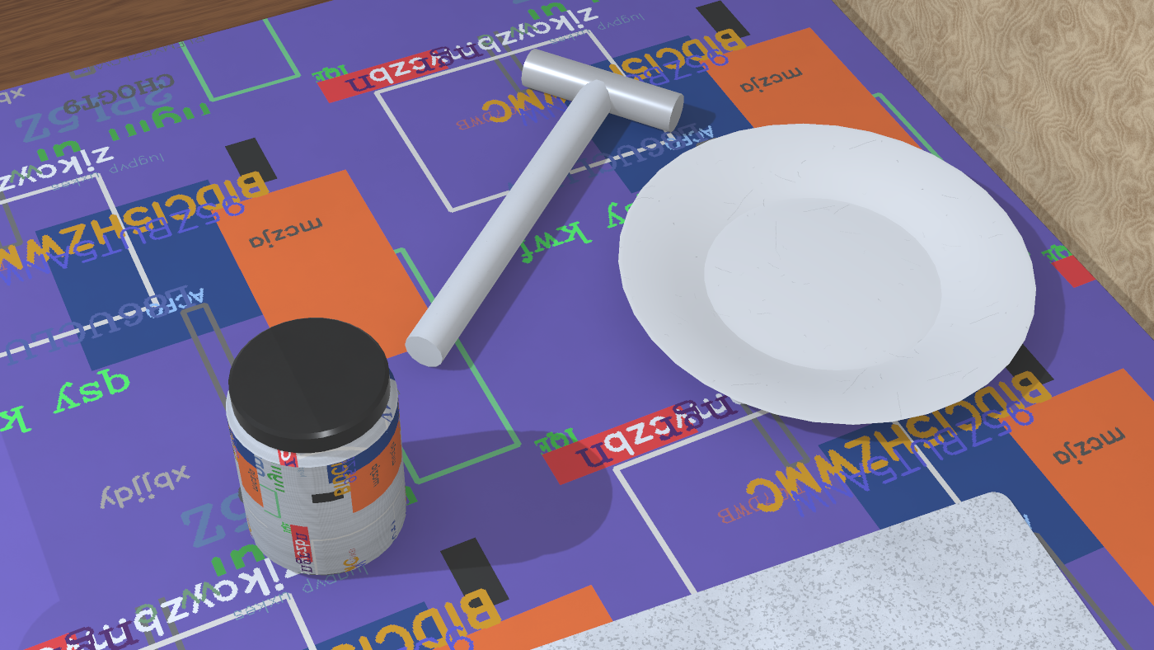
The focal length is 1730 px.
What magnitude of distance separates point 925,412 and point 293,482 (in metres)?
0.37

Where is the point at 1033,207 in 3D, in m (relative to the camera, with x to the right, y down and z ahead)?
(0.314, -0.081, 1.188)

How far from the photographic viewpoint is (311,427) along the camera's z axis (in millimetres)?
845

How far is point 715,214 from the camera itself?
1115 mm

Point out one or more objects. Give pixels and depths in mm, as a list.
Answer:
- jar (317, 445): 848 mm
- hammer (537, 185): 1104 mm

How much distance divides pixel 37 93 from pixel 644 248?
441mm

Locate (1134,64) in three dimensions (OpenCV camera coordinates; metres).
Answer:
(0.338, -0.157, 1.045)

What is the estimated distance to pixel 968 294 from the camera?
1071 mm

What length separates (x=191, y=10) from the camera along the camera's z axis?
275.6 cm

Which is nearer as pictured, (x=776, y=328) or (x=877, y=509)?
(x=877, y=509)

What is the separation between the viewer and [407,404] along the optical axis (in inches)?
39.83

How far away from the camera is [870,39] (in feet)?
4.30

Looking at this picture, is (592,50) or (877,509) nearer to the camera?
(877,509)

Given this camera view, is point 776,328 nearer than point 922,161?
Yes

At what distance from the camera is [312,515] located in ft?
2.90

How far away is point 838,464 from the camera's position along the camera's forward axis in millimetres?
991

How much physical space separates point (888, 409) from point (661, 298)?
155mm

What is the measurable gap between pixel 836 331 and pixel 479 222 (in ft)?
0.79
